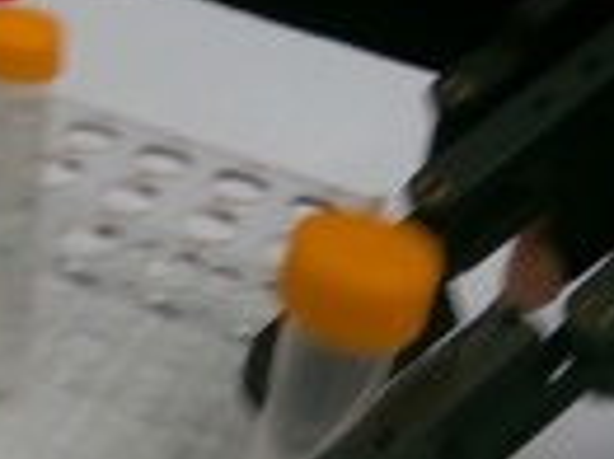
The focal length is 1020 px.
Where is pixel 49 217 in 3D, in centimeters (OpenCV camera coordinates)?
(-6.9, -0.3, 26.7)

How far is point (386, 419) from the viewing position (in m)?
0.153

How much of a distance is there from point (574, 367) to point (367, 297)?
0.128 feet

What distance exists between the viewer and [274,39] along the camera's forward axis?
564mm

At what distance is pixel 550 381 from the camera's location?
160mm

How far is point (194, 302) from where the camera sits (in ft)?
0.833

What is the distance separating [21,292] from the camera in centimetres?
27.0

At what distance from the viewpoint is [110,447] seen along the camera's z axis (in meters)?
0.291

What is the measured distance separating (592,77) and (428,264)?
6.2 cm

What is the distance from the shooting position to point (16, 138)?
0.248 metres

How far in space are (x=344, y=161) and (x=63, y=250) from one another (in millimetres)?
228

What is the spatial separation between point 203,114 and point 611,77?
0.310m

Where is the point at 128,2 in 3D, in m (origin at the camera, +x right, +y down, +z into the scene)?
(-0.100, -0.124, 0.569)

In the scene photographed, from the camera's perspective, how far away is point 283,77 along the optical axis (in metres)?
0.527

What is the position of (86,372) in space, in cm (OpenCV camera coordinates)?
(-6.4, 4.1, 28.6)

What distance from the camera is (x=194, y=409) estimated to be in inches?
10.98
